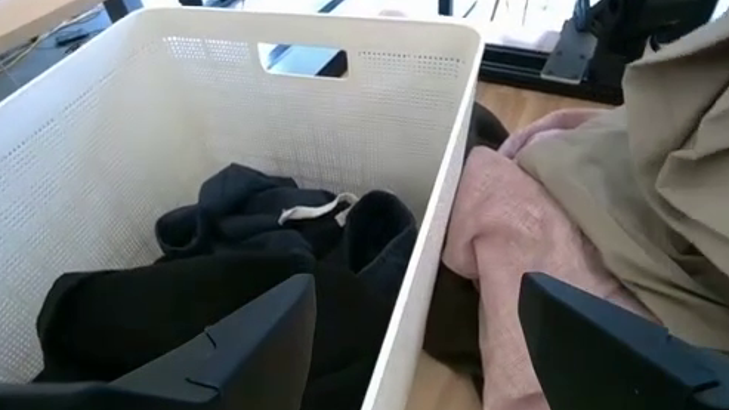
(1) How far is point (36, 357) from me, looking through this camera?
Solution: 13.5 inches
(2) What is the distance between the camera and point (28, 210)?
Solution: 12.8 inches
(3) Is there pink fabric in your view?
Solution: Yes, there is.
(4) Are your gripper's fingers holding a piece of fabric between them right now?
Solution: No, nothing is between them.
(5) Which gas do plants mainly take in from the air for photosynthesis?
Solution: Carbon dioxide
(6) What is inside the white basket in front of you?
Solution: Dark clothing or fabric
